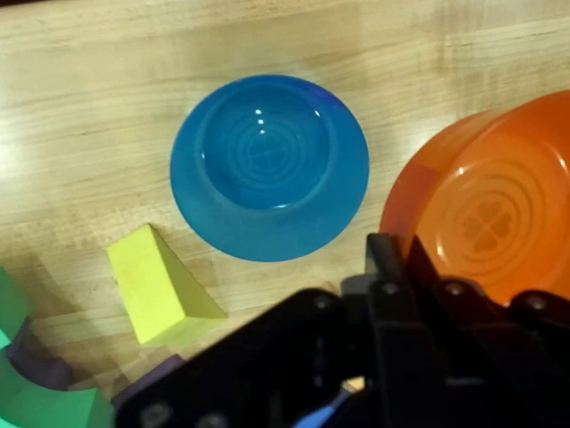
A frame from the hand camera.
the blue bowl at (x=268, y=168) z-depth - 332 mm.
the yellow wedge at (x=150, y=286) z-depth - 333 mm.
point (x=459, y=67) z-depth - 317 mm.
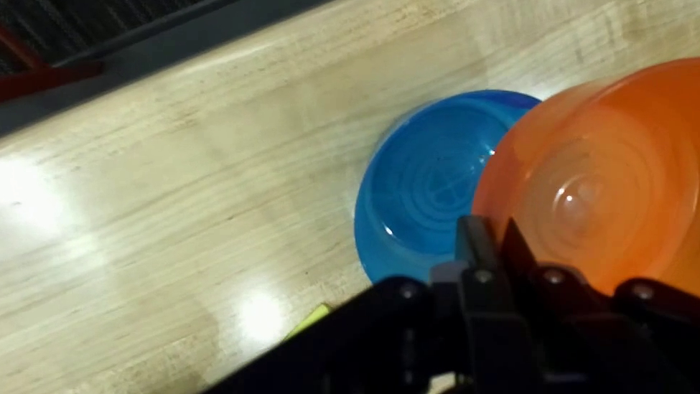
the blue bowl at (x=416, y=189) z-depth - 283 mm.
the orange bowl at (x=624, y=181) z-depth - 195 mm.
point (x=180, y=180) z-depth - 267 mm.
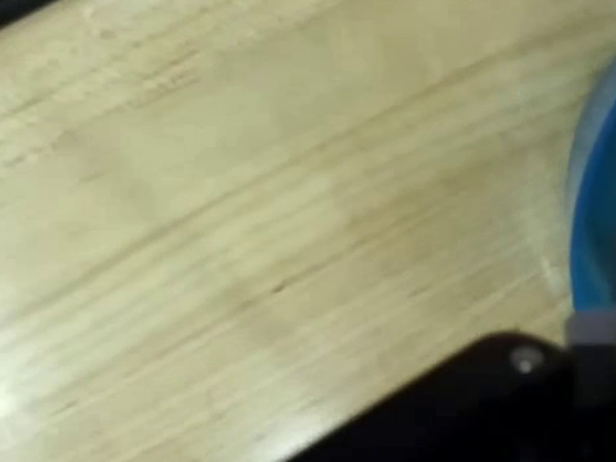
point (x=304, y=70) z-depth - 214 mm.
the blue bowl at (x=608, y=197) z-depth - 182 mm.
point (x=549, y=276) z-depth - 232 mm.
